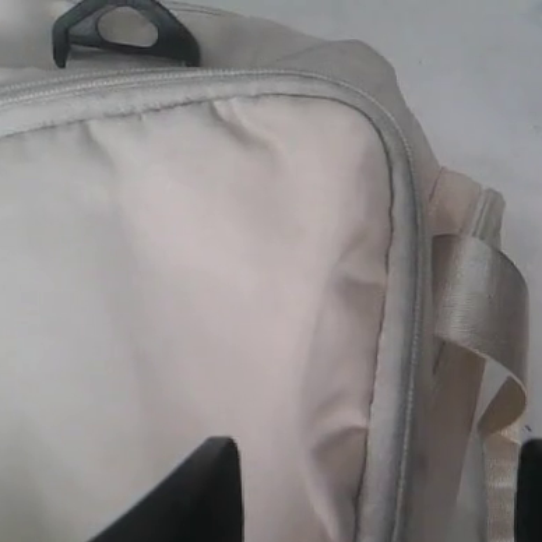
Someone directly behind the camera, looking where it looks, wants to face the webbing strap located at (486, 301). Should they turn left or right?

Right

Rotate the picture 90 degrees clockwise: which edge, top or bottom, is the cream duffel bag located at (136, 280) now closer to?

Top

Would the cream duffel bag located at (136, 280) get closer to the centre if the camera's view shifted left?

Yes

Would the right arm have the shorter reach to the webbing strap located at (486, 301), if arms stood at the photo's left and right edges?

Yes

